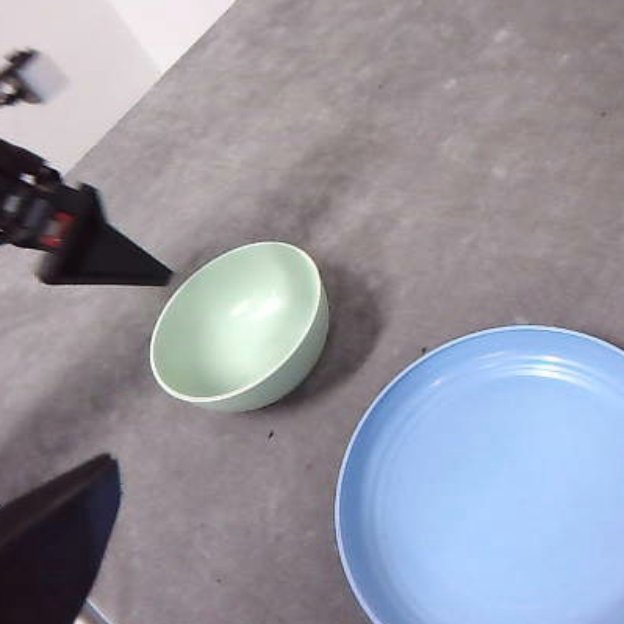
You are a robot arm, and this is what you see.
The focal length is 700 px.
Measured sideways from the fingers, the position of the blue plate at x=496, y=546 is sixty-three millimetres to the right.
Aligning the TCP with the green bowl at x=238, y=335 requires a shift to the left.
In the gripper's camera frame, the direction toward the blue plate at x=496, y=546 is down.
The gripper's remaining advance to be level with the blue plate at x=496, y=546 is two hundred three millimetres.
Measured from the camera, the green bowl at x=238, y=335 is five hundred fifty-five millimetres away.
